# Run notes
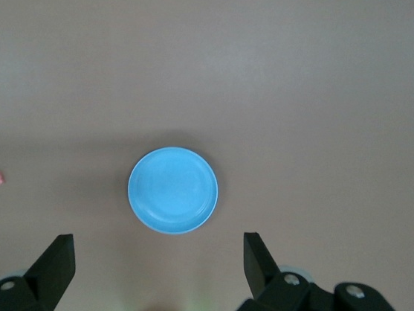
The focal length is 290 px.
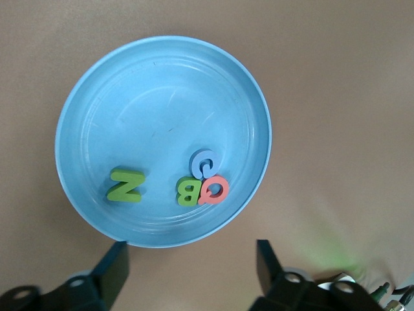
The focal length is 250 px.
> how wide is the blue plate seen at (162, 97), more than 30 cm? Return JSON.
{"result": false}
